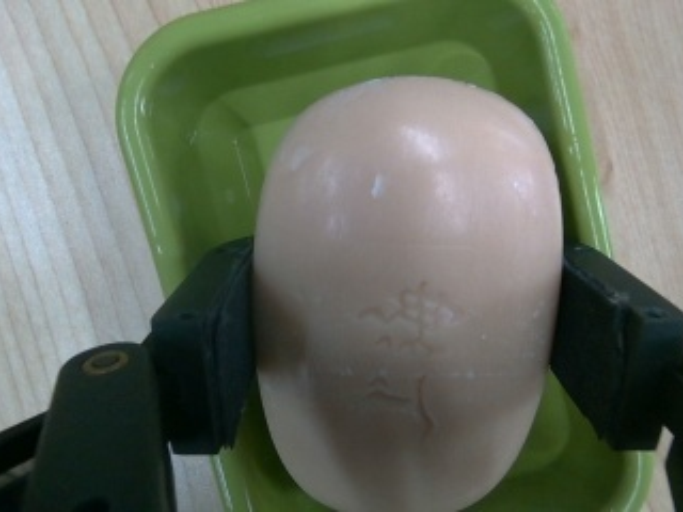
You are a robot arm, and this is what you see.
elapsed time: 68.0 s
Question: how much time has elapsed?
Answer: 68.0 s

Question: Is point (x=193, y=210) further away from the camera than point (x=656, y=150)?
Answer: no

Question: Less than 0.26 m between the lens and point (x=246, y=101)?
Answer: yes

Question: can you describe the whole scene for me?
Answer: a rounded, peach-colored bar of soap with characters pressed into it sits between two dark gripper jaws. below it is a shiny green rectangular dish with rounded corners, resting on a pale wood-grain surface.

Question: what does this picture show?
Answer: a close-up from above of a gripper with dark jaws on either side of a smooth peach-colored bar of soap, over a green dish on a light wood surface.

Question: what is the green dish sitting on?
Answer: it's on a light wood-grain surface.

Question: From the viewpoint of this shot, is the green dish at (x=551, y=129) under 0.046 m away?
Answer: no

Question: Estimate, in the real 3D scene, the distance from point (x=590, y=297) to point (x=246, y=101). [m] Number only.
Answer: 0.086

